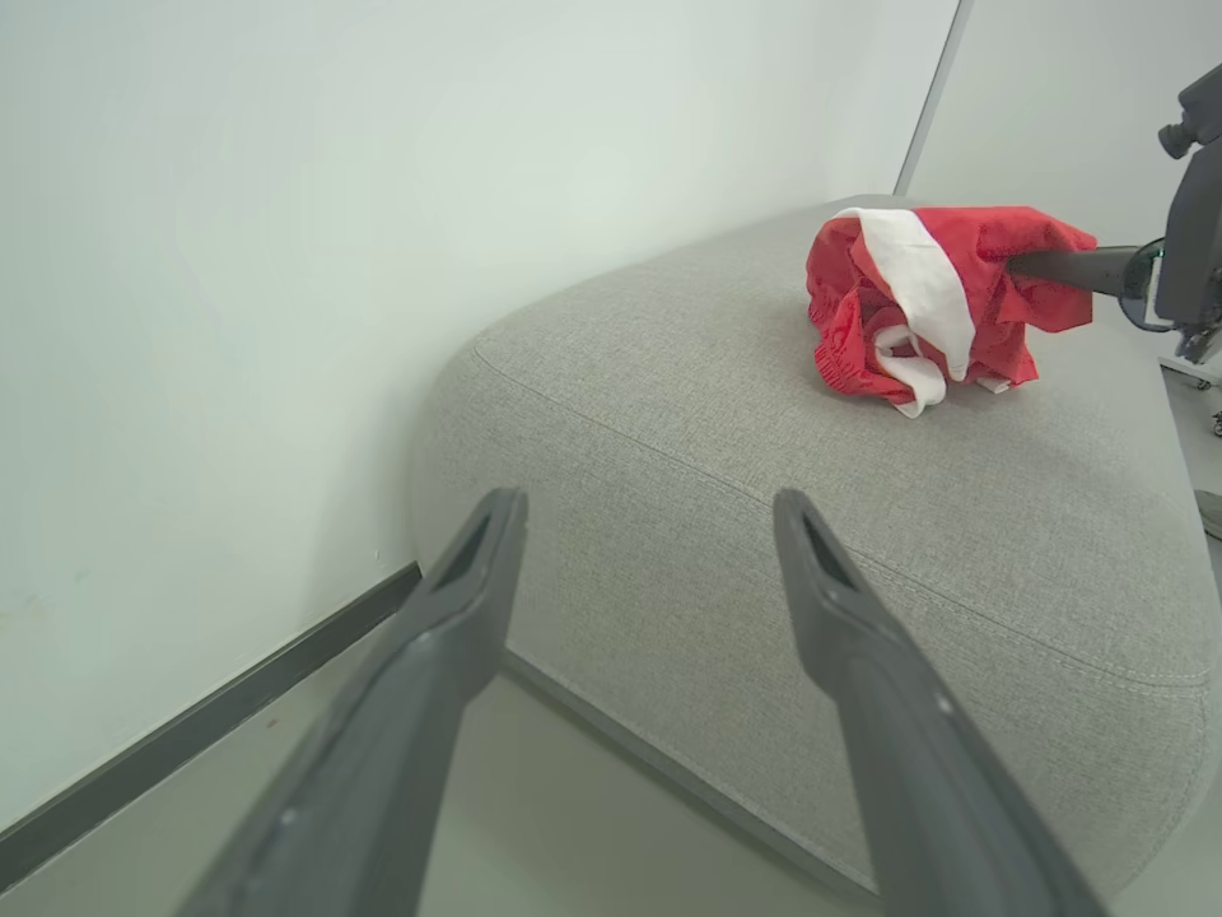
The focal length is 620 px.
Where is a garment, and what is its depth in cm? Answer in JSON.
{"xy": [920, 307], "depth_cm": 36.3}
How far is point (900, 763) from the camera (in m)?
0.079
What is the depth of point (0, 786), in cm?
36.8
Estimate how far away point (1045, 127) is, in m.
1.266
